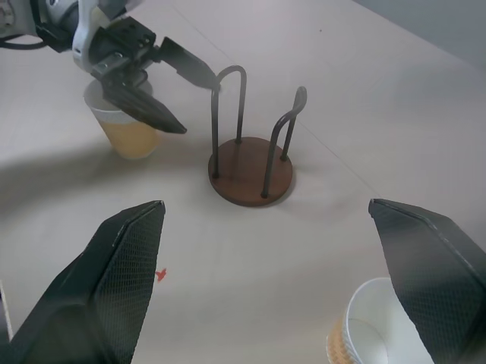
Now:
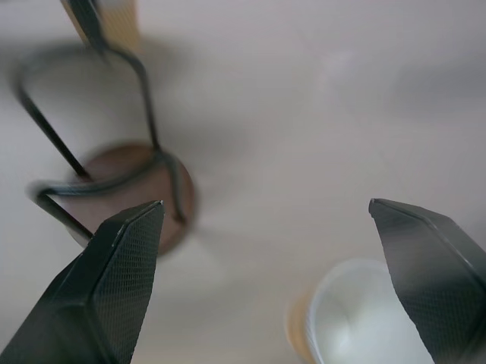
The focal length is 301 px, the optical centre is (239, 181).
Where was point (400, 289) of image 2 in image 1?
on the gripper
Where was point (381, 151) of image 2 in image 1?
[381, 186]
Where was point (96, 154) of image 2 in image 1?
hidden
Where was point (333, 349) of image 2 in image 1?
out of view
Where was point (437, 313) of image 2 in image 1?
on the gripper
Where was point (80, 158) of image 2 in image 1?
hidden
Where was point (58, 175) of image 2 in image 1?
hidden
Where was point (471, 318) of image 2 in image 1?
on the gripper
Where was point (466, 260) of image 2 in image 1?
on the gripper
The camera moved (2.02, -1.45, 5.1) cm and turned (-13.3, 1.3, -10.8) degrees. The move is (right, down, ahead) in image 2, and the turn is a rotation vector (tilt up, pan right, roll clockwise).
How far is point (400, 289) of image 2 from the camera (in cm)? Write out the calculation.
In image 1: it moves with the camera, so can't triangulate
Depth: about 8.3 cm
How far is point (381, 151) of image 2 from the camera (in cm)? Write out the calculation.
In image 1: (381, 186)
Lens distortion: small
Without the rotation = (381, 186) rotated by (13.3, -1.3, 10.8) degrees = (378, 142)
Disparity in y = 142 - 151 = -9 px, too small to triangulate
Depth: about 31.4 cm
